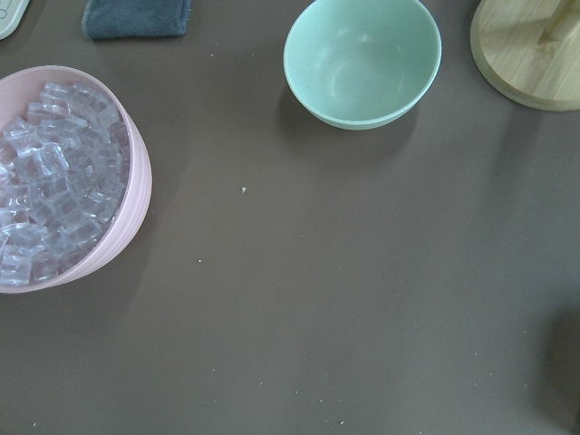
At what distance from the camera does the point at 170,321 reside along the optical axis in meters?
0.404

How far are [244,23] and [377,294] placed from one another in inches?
12.55

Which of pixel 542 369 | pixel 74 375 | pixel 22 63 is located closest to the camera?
pixel 542 369

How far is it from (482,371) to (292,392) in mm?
163

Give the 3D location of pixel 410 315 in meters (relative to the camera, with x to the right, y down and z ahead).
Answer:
(0.104, 0.087, 0.368)

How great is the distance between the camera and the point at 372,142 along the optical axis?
0.405m

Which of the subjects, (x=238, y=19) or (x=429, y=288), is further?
(x=238, y=19)

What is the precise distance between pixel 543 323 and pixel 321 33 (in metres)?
0.322

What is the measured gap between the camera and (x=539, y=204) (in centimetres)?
36.7

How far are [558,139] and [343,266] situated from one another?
0.225 metres

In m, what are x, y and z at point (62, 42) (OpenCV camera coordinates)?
(-0.270, -0.207, 0.496)

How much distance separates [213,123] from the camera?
439 millimetres

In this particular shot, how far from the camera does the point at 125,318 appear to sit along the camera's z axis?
0.413 meters

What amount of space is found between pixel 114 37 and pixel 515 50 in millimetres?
424

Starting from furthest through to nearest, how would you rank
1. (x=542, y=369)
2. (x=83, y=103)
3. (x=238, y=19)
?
(x=238, y=19)
(x=83, y=103)
(x=542, y=369)

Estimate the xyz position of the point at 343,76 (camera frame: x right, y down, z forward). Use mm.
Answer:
(51, -138, 413)

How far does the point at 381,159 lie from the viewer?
40.0 centimetres

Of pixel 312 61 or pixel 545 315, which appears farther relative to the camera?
pixel 312 61

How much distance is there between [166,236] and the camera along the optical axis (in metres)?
0.423

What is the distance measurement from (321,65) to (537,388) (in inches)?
13.44

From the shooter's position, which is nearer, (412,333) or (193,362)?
(412,333)

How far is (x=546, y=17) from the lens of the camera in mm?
387

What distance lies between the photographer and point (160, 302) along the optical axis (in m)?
0.410
